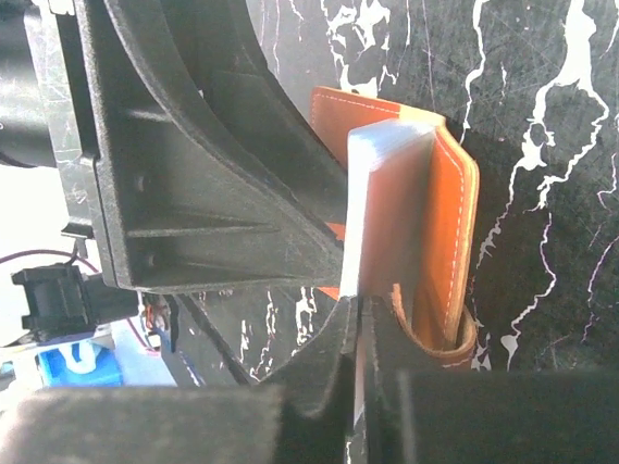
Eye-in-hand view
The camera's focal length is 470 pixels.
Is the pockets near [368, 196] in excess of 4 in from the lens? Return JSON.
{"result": true}
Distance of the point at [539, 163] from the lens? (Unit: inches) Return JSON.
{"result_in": 5.8}
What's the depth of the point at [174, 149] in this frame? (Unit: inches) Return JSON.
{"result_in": 6.2}
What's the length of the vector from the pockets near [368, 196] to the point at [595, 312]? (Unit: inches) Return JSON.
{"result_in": 3.2}
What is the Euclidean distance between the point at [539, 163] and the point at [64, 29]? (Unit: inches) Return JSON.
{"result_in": 5.8}
